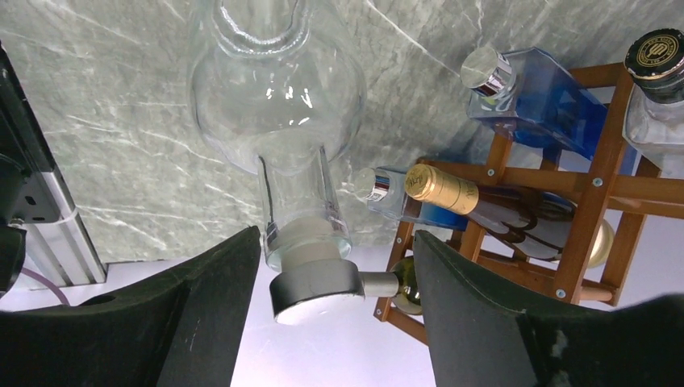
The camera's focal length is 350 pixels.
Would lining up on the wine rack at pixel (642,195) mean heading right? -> yes
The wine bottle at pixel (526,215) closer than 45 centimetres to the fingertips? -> yes
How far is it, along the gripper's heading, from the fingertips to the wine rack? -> 10.2 centimetres
